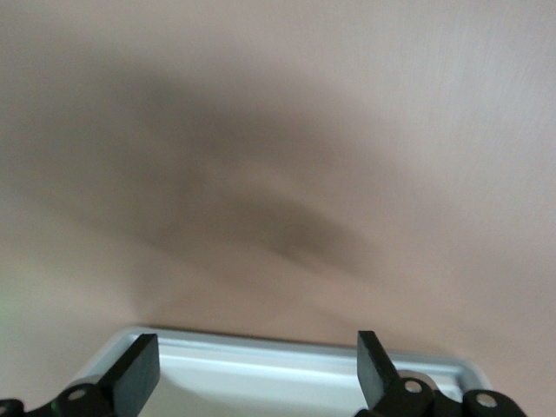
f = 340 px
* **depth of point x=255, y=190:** 0.22 metres
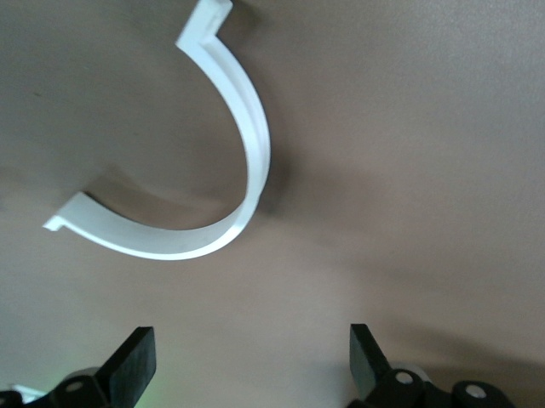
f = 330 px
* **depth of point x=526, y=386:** 0.28 metres
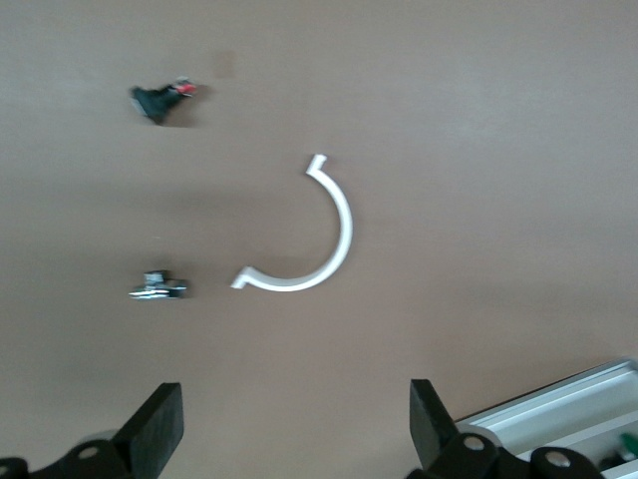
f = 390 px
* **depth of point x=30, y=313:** 0.51 metres
